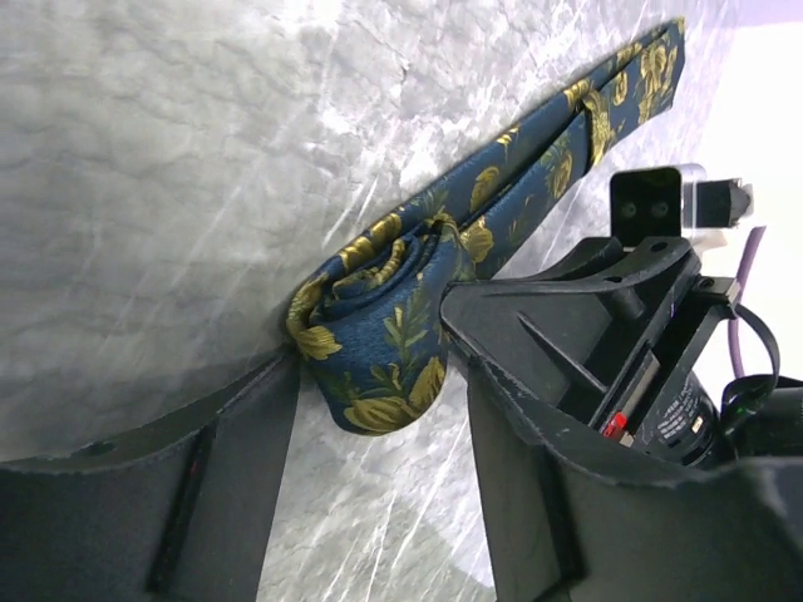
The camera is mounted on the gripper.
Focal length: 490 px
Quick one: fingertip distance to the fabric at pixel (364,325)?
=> 2.0 cm
